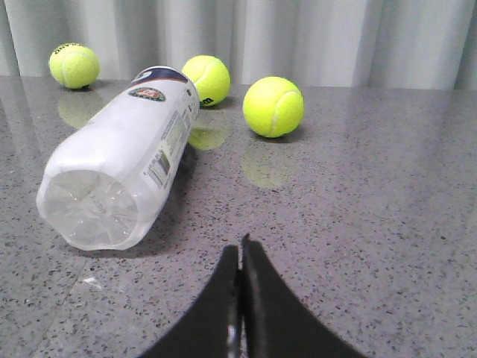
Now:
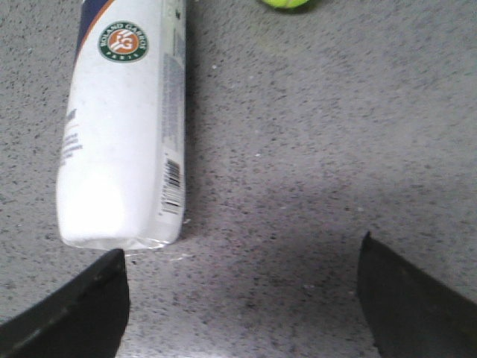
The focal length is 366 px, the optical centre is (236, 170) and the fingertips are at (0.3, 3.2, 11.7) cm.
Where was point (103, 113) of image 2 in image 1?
[120, 111]
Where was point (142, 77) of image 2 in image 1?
[156, 108]
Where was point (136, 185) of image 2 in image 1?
[132, 143]
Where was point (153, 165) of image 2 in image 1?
[150, 141]
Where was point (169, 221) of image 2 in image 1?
[151, 187]
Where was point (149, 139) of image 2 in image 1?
[151, 129]
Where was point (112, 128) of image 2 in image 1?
[124, 116]
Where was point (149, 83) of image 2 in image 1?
[160, 111]
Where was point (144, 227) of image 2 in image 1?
[127, 170]
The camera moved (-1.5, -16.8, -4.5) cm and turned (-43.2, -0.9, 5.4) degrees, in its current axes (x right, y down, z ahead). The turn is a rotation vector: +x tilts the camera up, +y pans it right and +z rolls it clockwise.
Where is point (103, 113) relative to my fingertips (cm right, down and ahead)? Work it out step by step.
Same point in image 1: (120, 111)
Lens distortion: small
With the camera's turn undone = (120, 111) rotated by (43.2, 0.9, -5.4) degrees = (34, -278)
Disparity in y = -278 - 113 = -391 px
Pixels from centre = -278 - 170 = -448 px
Depth = (focal length * move down - pixels from centre * move ahead) / disparity = (366 * (-16.8) - (-448) * (-4.5)) / (-391) = (-6148.8 - 2016) / (-391) = -8164.8 / (-391) = 20.9 cm
Right of the camera = (x - centre x) * depth / focal length = (103 - 236) * 20.9 / 366 = -7.6 cm
Down from the camera = (y - centre y) * depth / focal length = (113 - 170) * 20.9 / 366 = -3.3 cm
From the fingertips = (right, down, depth) - fingertips = (-7.6, -3.3, 20.9) - (0.3, 3.2, 11.7) = (-7.9, -6.5, 9.2) cm
Between the fingers? no
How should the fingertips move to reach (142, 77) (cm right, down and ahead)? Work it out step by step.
Same point in image 1: (156, 108)
Lens distortion: small
With the camera's turn undone = (156, 108) rotated by (43.2, 0.9, -5.4) degrees = (88, -293)
Disparity in y = -293 - 77 = -370 px
Pixels from centre = -293 - 170 = -463 px
Depth = (focal length * move down - pixels from centre * move ahead) / disparity = (366 * (-16.8) - (-463) * (-4.5)) / (-370) = (-6148.8 - 2083.5) / (-370) = -8232.3 / (-370) = 22.2 cm
Right of the camera = (x - centre x) * depth / focal length = (142 - 236) * 22.2 / 366 = -5.7 cm
Down from the camera = (y - centre y) * depth / focal length = (77 - 170) * 22.2 / 366 = -5.6 cm
From the fingertips = (right, down, depth) - fingertips = (-5.7, -5.6, 22.2) - (0.3, 3.2, 11.7) = (-6.0, -8.8, 10.5) cm
Between the fingers? no
